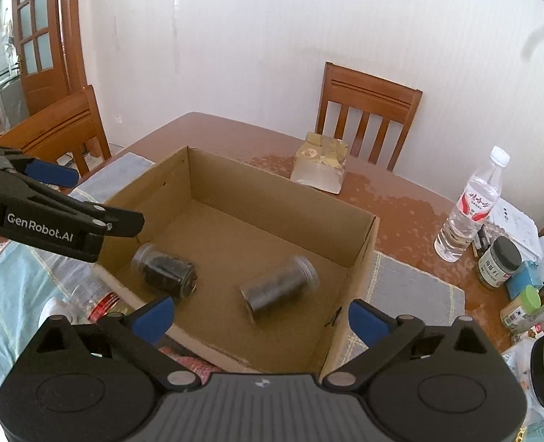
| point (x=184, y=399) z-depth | 4.5 cm |
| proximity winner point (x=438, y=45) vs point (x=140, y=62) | point (x=438, y=45) |
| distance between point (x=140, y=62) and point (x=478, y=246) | 172.1 cm |
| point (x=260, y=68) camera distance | 104.8 cm |
